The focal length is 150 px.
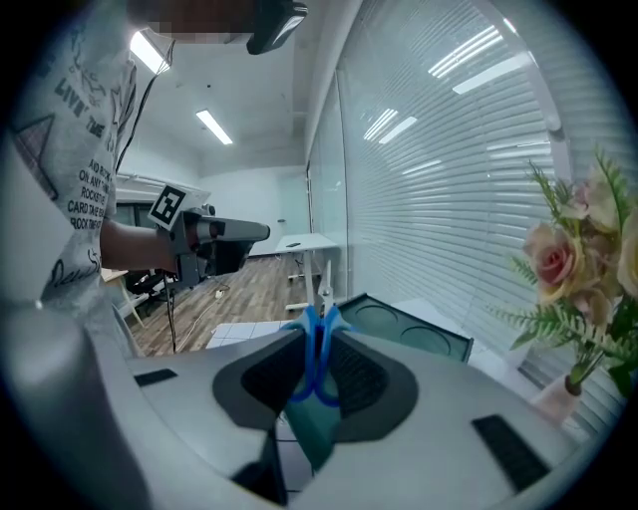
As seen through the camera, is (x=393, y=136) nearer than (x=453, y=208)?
No

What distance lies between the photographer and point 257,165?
3.73 meters

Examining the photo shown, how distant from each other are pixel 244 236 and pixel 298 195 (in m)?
4.31

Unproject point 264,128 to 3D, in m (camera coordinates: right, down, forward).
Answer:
(-1.411, -3.245, 3.037)

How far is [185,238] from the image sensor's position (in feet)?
0.56

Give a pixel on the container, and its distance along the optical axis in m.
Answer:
(414, 335), 0.218 m

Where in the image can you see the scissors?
[318,350]

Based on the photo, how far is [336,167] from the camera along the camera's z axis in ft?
4.20

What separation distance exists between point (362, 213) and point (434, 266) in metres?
0.58

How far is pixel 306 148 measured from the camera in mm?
3213

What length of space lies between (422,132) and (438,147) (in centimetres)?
9.2

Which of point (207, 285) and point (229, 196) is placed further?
point (229, 196)

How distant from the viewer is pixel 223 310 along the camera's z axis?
69.36 inches

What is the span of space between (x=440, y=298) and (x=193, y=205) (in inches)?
25.12

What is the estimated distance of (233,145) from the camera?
134.51 inches

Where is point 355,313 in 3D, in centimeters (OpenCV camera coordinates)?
(7.4, 12.0, 29.5)

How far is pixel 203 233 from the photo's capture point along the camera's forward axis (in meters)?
0.19

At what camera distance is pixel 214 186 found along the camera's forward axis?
3.63 metres

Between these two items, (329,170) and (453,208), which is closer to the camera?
(453,208)
